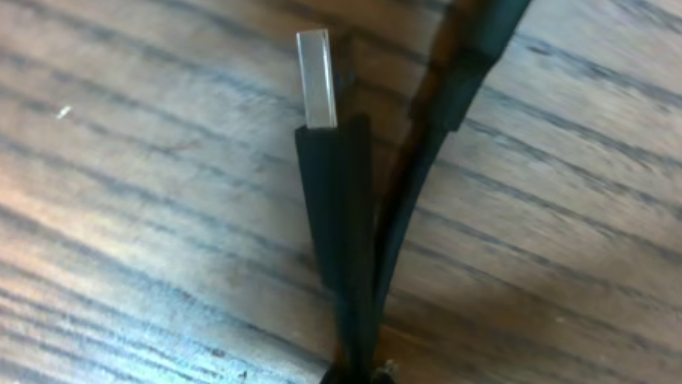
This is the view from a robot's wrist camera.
[request] What distance separates the spot at pixel x=377, y=315 from the camera in centimeters?
[reply] 9
[request] Not the pixel distance, the real one: how far is the spot at pixel x=228, y=195 from the spot at pixel x=441, y=68 in centimeters?
[reply] 4
[request] what depth is the spot at pixel x=225, y=151 at
(Unit: centimeters)
[reply] 8
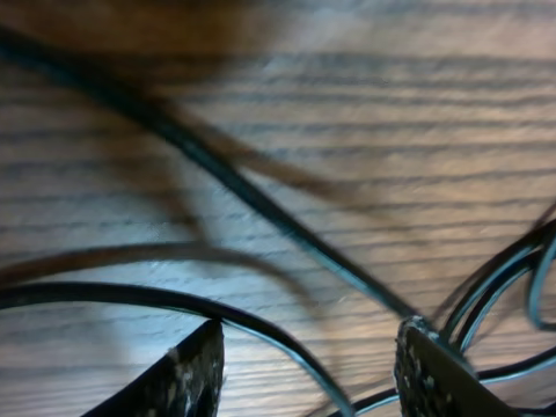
[request] What distance separates the spot at pixel x=363, y=396 from the camera in centimeters?
[reply] 16
[request] Not the pixel distance, the real one: how far is the spot at pixel x=20, y=198 from the spot at pixel x=422, y=126 in centimeters?
[reply] 9
[request] what depth is the spot at pixel x=169, y=253 at
(Unit: centimeters)
[reply] 10
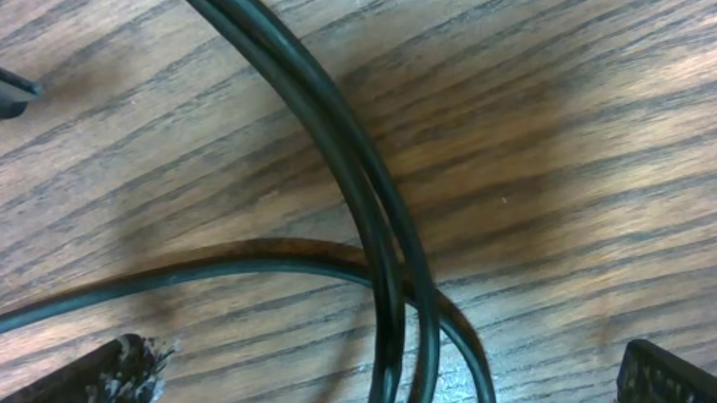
[request] What distance separates the spot at pixel x=383, y=104 from the camera in centimeters?
[reply] 9
[request] Not the pixel distance, the real one: how far is the spot at pixel x=688, y=263 from the spot at pixel x=383, y=104 in centimeters?
[reply] 7
[request] what depth is the spot at pixel x=149, y=168 at
(Unit: centimeters)
[reply] 10
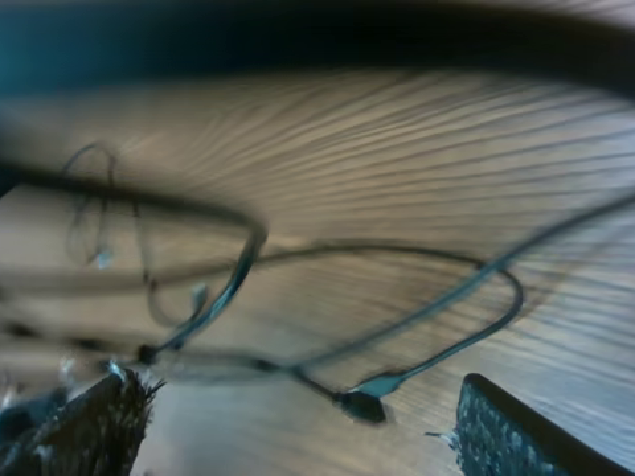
[request] What distance separates the spot at pixel x=28, y=229 from the camera in centimeters?
[reply] 90
[request] Not the pixel distance, the real one: how far is the spot at pixel x=496, y=417 from the spot at pixel x=607, y=298 in centimeters?
[reply] 17
[request] what depth is the spot at pixel x=367, y=189 at
(Unit: centimeters)
[reply] 31
